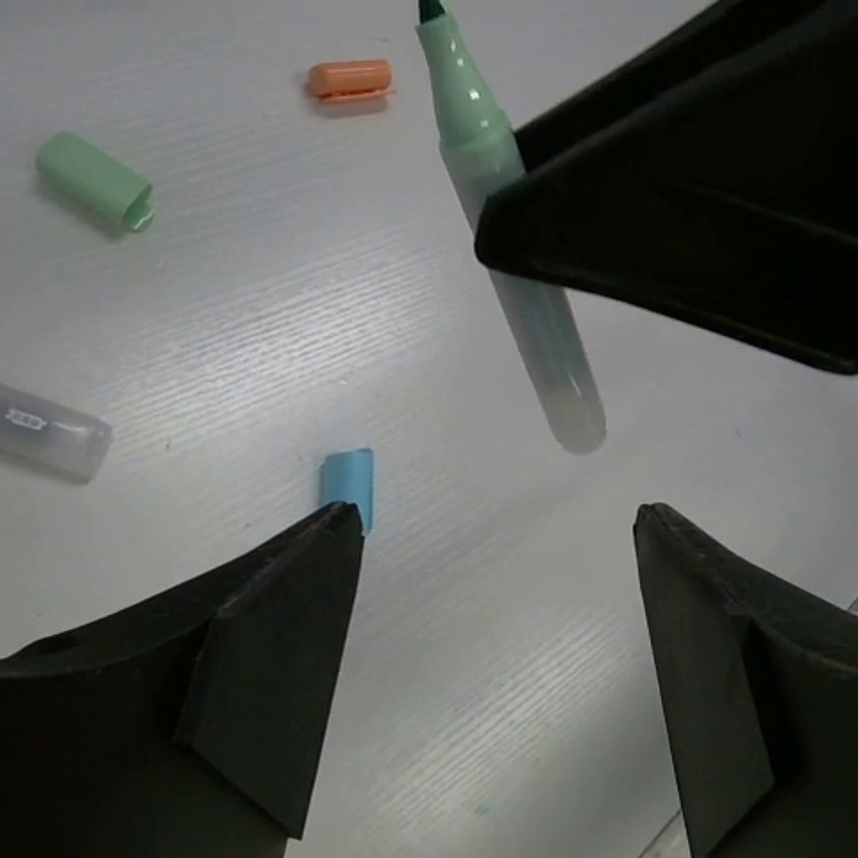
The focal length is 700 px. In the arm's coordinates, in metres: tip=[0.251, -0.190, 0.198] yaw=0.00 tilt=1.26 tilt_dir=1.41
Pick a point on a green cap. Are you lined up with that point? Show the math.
Green cap: at (86, 174)
Going straight down, the gripper lands at: (319, 602)
Error right in the image ~ -0.119 m
Error up in the image ~ 0.169 m
Image right, in the arm's axes = (cos(yaw), sin(yaw)) = (cos(0.00), sin(0.00)) = (1.000, 0.000)
Image up, in the arm's axes = (-sin(yaw), cos(yaw)) = (0.000, 1.000)
Move = error right * image right + error up * image up = -0.119 * (1.000, 0.000) + 0.169 * (0.000, 1.000) = (-0.119, 0.169) m
Target = tip + move = (0.251, -0.190) + (-0.119, 0.169) = (0.132, -0.021) m
Distance to move = sqrt((-0.119)**2 + 0.169**2) = 0.207 m
Lined up (within 0.02 m)? 0.207 >= 0.02, so no
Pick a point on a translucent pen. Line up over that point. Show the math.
Translucent pen: at (476, 138)
Going straight down, the gripper lands at: (319, 602)
Error right in the image ~ -0.022 m (measured in the arm's xy plane; from this camera angle, the point appears right of the landing spot)
Error up in the image ~ 0.062 m
Image right, in the arm's axes = (cos(yaw), sin(yaw)) = (cos(0.00), sin(0.00)) = (1.000, 0.000)
Image up, in the arm's axes = (-sin(yaw), cos(yaw)) = (0.000, 1.000)
Move = error right * image right + error up * image up = -0.022 * (1.000, 0.000) + 0.062 * (0.000, 1.000) = (-0.022, 0.062) m
Target = tip + move = (0.251, -0.190) + (-0.022, 0.062) = (0.229, -0.128) m
Distance to move = sqrt((-0.022)**2 + 0.062**2) = 0.066 m
Lined up already (within 0.02 m)? 0.066 >= 0.02, so no
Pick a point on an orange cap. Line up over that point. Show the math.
Orange cap: at (361, 79)
Going straight down, the gripper lands at: (319, 602)
Error right in the image ~ -0.009 m (measured in the arm's xy plane; from this camera angle, the point appears right of the landing spot)
Error up in the image ~ 0.268 m
Image right, in the arm's axes = (cos(yaw), sin(yaw)) = (cos(0.00), sin(0.00)) = (1.000, 0.000)
Image up, in the arm's axes = (-sin(yaw), cos(yaw)) = (0.000, 1.000)
Move = error right * image right + error up * image up = -0.009 * (1.000, 0.000) + 0.268 * (0.000, 1.000) = (-0.009, 0.268) m
Target = tip + move = (0.251, -0.190) + (-0.009, 0.268) = (0.242, 0.078) m
Distance to move = sqrt((-0.009)**2 + 0.268**2) = 0.268 m
Lined up already (within 0.02 m)? 0.268 >= 0.02, so no
